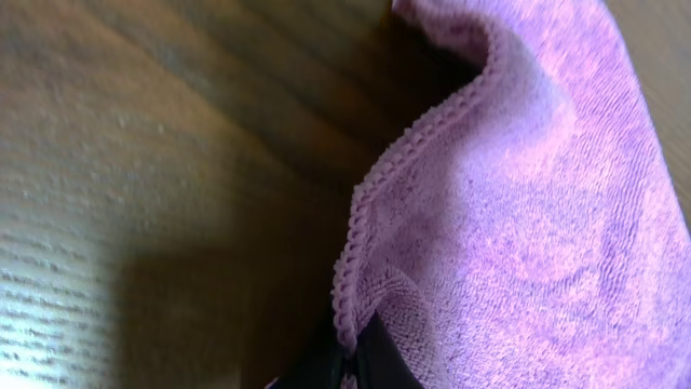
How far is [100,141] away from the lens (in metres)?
0.089

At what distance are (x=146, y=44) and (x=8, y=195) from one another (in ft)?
0.161

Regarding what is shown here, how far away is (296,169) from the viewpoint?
0.367ft

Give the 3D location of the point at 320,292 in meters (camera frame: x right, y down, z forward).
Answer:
(-0.010, 0.032, 0.115)

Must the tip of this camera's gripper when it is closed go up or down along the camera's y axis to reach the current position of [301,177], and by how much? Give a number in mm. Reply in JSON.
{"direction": "up", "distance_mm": 39}

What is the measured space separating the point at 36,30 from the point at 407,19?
110 millimetres

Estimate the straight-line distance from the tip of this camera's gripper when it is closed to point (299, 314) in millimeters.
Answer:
23

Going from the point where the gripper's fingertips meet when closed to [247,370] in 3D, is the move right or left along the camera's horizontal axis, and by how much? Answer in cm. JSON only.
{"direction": "left", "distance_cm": 2.9}

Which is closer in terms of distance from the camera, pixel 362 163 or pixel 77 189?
pixel 77 189

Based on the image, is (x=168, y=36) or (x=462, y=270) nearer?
(x=168, y=36)

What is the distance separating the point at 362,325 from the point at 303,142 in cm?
6.1

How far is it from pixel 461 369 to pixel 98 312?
0.408 feet

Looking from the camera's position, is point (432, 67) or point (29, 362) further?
point (432, 67)

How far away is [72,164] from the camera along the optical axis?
86mm

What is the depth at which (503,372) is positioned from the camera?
0.146m

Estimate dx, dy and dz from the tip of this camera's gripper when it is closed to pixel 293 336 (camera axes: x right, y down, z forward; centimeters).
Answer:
(-1.7, 1.1, 1.6)

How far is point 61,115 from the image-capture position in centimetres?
8.5

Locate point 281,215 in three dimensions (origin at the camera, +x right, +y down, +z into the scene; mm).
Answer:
(-21, 6, 110)

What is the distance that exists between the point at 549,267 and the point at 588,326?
42 mm

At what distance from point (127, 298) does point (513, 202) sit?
0.134m

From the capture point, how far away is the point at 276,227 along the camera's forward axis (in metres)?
0.109

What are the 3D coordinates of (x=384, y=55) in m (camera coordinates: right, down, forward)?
(0.013, -0.051, 0.128)

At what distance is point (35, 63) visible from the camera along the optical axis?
0.274 ft

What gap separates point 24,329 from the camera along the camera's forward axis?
8.2 cm

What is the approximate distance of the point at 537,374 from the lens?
15.4 centimetres
